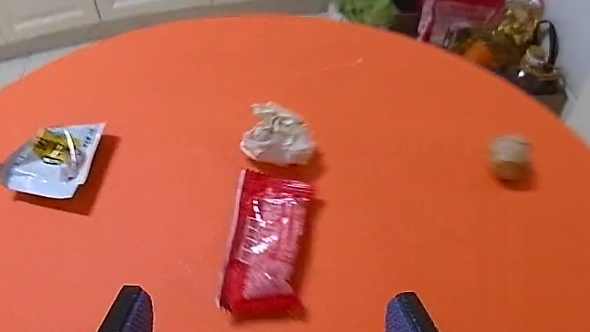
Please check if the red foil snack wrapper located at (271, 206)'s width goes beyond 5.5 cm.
nope
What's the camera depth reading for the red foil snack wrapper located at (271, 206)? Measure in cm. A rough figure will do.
22 cm
